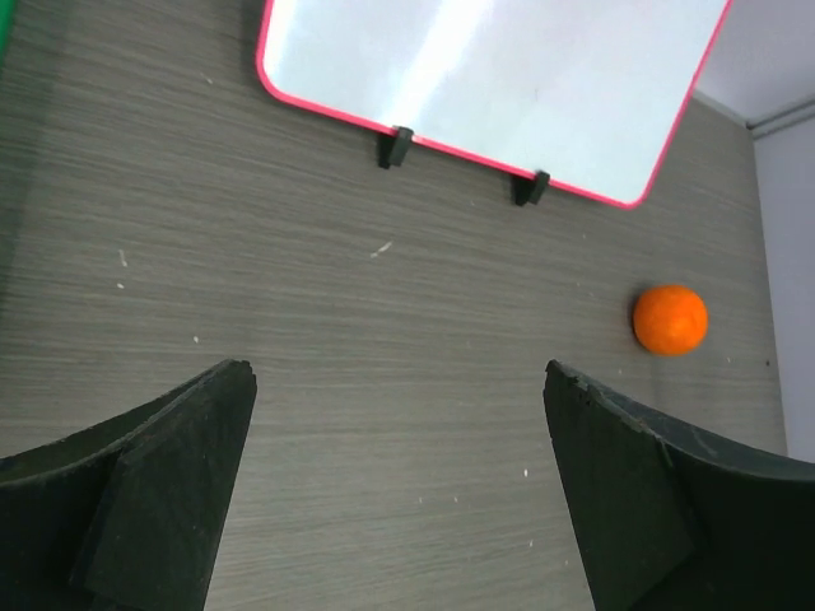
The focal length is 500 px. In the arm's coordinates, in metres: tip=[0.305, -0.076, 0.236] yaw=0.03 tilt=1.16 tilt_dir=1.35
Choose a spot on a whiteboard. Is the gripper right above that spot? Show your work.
Whiteboard: at (573, 89)
Going straight down, the gripper lands at: (234, 397)
Offset right in the picture ≈ 0.259 m
Offset up in the picture ≈ 0.276 m
Picture right, in the arm's axes = (cos(yaw), sin(yaw)) = (cos(0.03), sin(0.03)) = (1.000, 0.030)
Picture up, in the arm's axes = (-sin(yaw), cos(yaw)) = (-0.030, 1.000)
Move = offset right × picture right + offset up × picture up = 0.259 × (1.000, 0.030) + 0.276 × (-0.030, 1.000) = (0.251, 0.284) m
New position = tip + move = (0.305, -0.076) + (0.251, 0.284) = (0.556, 0.208) m
Distance to move = √(0.251² + 0.284²) = 0.379 m
Lined up (within 0.02 m)? 0.379 ≥ 0.02, so no
